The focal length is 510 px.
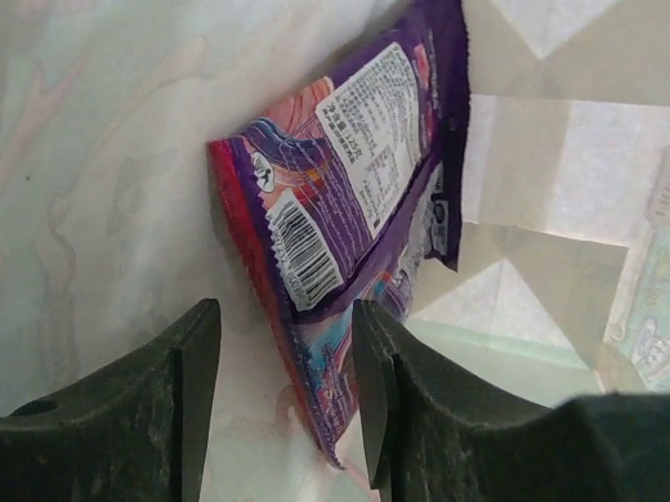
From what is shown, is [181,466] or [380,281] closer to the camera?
[181,466]

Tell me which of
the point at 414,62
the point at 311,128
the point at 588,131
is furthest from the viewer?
the point at 588,131

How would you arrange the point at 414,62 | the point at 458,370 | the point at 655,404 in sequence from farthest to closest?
1. the point at 414,62
2. the point at 458,370
3. the point at 655,404

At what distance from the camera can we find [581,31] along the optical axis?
7.68 inches

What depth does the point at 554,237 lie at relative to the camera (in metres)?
0.235

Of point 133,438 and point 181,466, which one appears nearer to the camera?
point 133,438

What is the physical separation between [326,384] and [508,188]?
0.130 m

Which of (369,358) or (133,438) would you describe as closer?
(133,438)

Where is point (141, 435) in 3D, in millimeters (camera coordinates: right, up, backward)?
(-29, -28, -75)

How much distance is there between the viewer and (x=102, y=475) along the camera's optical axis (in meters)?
0.060

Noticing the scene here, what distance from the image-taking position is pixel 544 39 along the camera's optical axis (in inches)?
7.93

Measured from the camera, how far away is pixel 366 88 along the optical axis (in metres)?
0.155

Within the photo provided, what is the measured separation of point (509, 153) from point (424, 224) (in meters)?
0.050

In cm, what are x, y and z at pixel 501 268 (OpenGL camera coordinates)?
(8.1, -0.8, -25.3)

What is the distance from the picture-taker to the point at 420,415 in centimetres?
7.3

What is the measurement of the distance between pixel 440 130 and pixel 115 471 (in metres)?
0.181

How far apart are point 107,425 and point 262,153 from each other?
0.078 metres

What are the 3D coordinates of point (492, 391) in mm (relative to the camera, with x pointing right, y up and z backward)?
(25, -22, -81)

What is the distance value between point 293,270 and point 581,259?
0.157 m

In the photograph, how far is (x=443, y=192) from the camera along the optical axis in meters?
0.230

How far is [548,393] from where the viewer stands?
24.7 centimetres

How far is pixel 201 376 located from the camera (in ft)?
0.391

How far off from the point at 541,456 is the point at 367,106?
0.424ft
